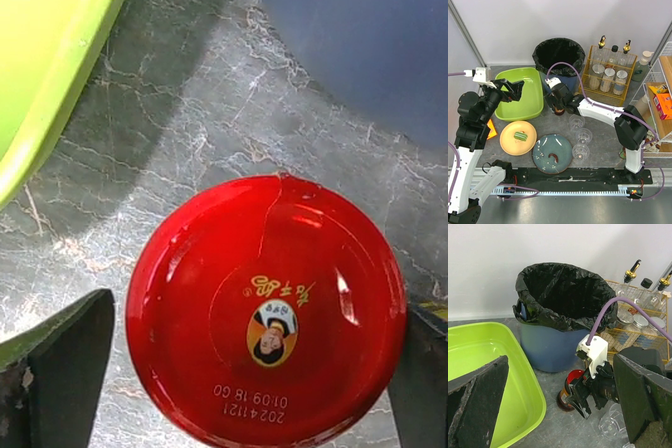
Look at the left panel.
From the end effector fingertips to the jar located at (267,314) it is 1.5 in.
